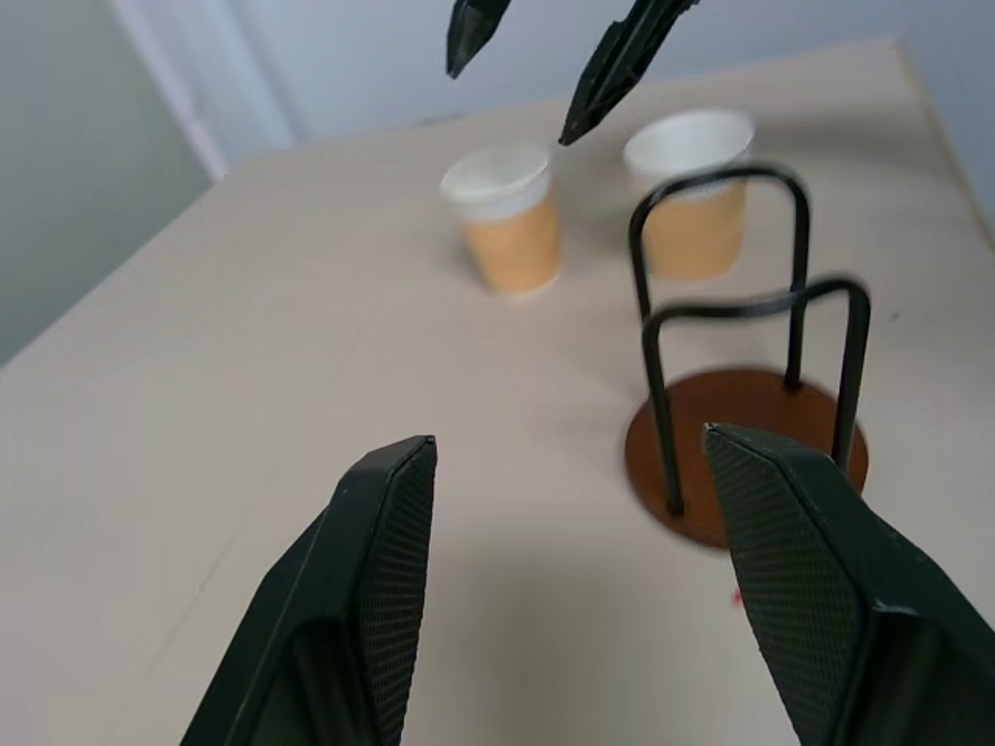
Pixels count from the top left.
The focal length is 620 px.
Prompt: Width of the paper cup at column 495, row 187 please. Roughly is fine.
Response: Approx. 60 millimeters

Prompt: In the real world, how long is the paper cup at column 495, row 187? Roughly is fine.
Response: Approx. 95 millimeters

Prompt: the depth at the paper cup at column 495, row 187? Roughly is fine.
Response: Approx. 376 millimeters

